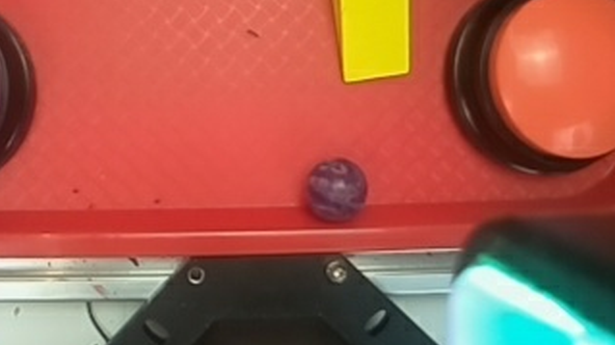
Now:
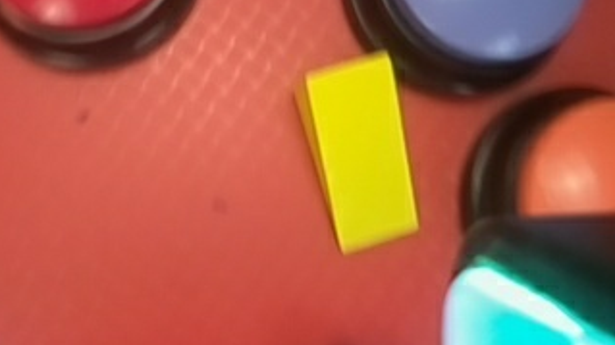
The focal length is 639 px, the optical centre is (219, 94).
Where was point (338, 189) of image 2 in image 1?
[349, 31]
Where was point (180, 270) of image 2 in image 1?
[214, 81]
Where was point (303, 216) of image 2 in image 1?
[318, 54]
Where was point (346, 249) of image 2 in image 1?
[347, 80]
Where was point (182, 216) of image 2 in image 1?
[221, 40]
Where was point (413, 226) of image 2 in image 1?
[405, 71]
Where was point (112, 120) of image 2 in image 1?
out of view
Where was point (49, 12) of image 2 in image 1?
out of view
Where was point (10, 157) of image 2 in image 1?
out of view
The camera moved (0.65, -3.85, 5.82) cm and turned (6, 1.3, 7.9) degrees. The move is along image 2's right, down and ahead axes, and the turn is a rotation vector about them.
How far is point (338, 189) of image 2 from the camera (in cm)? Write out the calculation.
Match in image 1: (349, 31)
Lens distortion: small
Without the rotation = (349, 31) rotated by (-6, -1.3, -7.9) degrees = (328, 82)
Disparity in y = 82 − 189 = -107 px
Pixels from centre = 82 − 94 = -12 px
Depth = (focal length × move down − pixels from centre × move ahead) / disparity = (639 × (-3.85) − (-12) × 5.82) / (-107) = (-2460.15 − (-69.84)) / (-107) = -2390.31 / (-107) = 22.3 cm
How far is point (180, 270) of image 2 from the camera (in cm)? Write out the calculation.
Match in image 1: (214, 81)
Lens distortion: small
Without the rotation = (214, 81) rotated by (-6, -1.3, -7.9) degrees = (202, 150)
Disparity in y = 150 − 270 = -120 px
Pixels from centre = 150 − 94 = 56 px
Depth = (focal length × move down − pixels from centre × move ahead) / disparity = (639 × (-3.85) − 56 × 5.82) / (-120) = (-2460.15 − 325.92) / (-120) = -2786.07 / (-120) = 23.2 cm
